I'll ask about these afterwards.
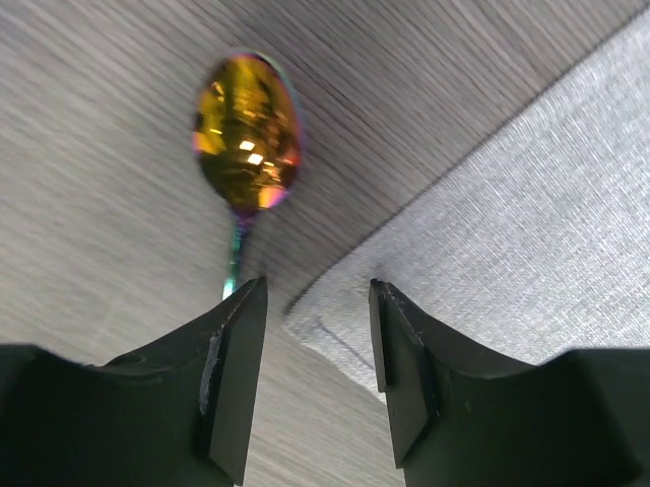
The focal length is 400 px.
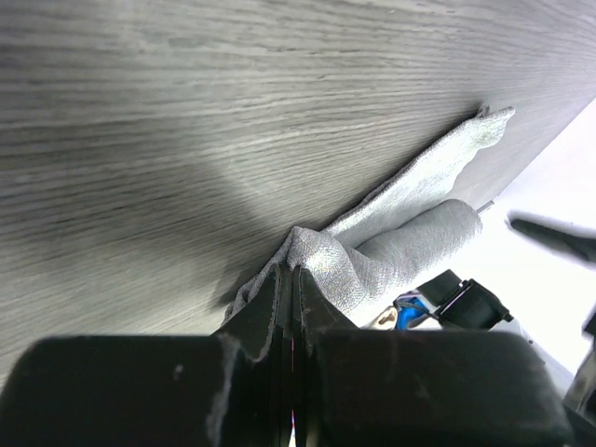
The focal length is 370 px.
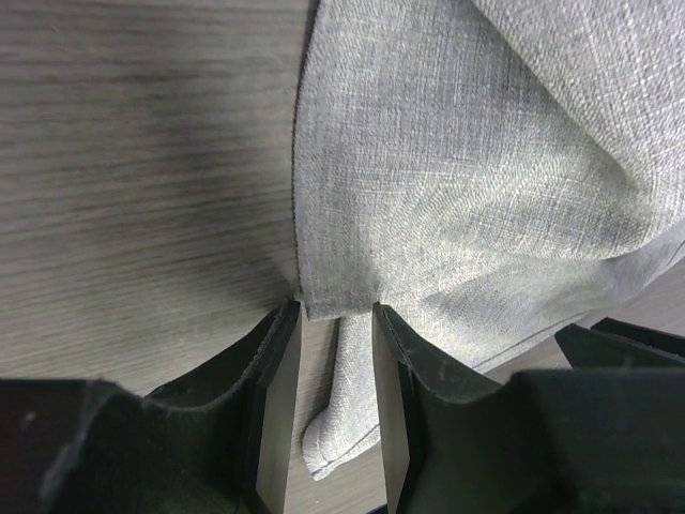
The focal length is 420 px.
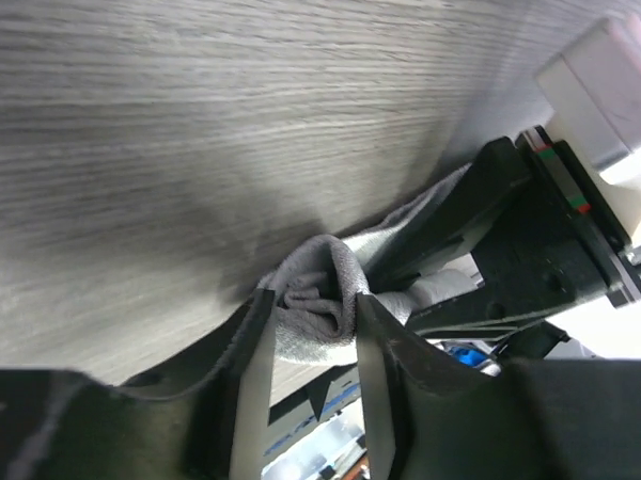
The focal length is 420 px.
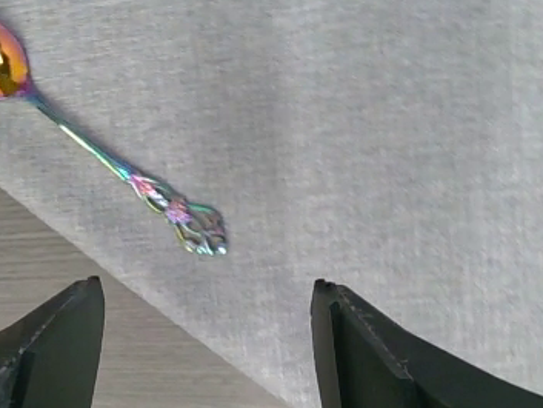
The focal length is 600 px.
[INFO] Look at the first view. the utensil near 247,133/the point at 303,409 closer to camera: The utensil near 247,133
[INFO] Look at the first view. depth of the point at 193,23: 12 cm
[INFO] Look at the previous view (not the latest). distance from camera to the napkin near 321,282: 17 cm
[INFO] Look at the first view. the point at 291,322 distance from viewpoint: 16 cm
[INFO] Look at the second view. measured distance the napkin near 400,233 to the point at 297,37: 17 cm
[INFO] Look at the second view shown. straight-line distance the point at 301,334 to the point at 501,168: 46 cm
